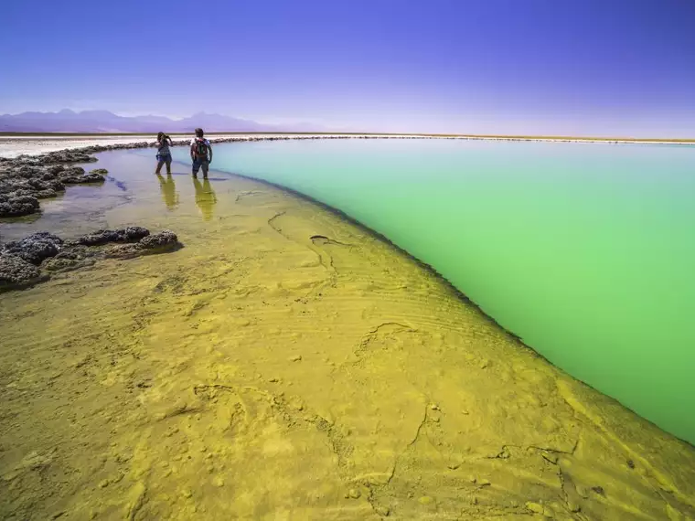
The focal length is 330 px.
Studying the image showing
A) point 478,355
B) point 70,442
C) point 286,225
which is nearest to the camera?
point 70,442

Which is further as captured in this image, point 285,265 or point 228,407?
point 285,265

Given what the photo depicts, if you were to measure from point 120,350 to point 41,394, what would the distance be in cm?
65

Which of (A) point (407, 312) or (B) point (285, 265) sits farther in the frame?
(B) point (285, 265)

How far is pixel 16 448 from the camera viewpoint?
7.44 ft

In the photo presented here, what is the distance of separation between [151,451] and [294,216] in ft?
23.1

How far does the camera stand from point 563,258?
23.4ft

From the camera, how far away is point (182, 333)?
3.59 m

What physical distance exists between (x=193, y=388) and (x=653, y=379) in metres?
4.96

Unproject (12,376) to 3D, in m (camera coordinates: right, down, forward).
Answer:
(-2.96, 1.02, 2.90)

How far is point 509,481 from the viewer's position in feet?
7.80

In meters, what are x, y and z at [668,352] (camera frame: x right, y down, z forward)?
(4.11, 1.18, 4.22)

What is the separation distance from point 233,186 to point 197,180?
2.13 m

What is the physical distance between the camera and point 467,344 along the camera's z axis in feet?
12.9

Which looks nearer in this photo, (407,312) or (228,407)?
(228,407)

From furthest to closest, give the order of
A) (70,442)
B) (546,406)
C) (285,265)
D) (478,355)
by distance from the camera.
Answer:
(285,265)
(478,355)
(546,406)
(70,442)

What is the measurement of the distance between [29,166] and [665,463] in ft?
65.2

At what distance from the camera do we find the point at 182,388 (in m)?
2.87

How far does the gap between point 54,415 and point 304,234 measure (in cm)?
524

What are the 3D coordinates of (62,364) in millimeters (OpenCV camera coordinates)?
(-2642, 962, 3049)

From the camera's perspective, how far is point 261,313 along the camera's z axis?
410cm

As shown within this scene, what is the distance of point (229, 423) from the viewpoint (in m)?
2.57

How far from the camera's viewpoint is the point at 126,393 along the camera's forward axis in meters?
2.78
